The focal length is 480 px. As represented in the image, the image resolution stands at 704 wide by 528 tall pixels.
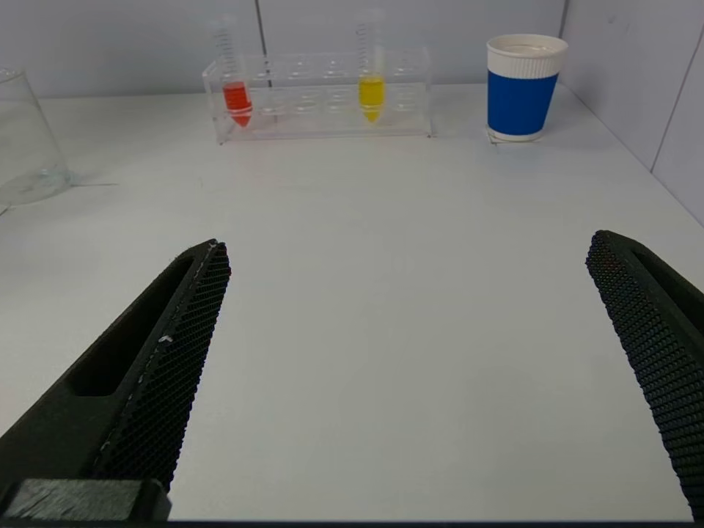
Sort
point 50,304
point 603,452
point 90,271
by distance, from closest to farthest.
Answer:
point 603,452 < point 50,304 < point 90,271

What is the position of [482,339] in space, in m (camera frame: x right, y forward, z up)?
(0.079, 0.282, -0.045)

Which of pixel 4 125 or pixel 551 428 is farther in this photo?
pixel 4 125

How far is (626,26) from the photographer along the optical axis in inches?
18.37

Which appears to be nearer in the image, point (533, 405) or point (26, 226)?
point (533, 405)

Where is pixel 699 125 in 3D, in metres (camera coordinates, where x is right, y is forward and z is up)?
(0.272, 0.361, 0.109)

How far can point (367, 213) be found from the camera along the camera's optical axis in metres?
0.402

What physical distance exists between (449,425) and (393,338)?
0.067 m

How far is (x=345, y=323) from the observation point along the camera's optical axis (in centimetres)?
30.1

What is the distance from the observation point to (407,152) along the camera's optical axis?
0.490m

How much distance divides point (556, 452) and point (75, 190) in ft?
1.524

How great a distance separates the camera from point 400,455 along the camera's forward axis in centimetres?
22.7

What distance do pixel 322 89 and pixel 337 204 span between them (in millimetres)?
301

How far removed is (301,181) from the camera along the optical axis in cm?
45.3

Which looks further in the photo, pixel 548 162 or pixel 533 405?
pixel 548 162

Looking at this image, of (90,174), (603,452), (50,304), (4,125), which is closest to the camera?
(603,452)

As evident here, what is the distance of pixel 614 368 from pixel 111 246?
368 mm

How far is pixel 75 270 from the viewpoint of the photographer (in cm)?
36.4

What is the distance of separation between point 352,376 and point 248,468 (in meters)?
0.072

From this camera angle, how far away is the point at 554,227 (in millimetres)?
370

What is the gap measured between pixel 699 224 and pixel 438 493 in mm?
310

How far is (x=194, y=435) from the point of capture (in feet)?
0.800

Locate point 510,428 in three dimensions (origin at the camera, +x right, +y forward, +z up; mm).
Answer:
(79, 234, -82)
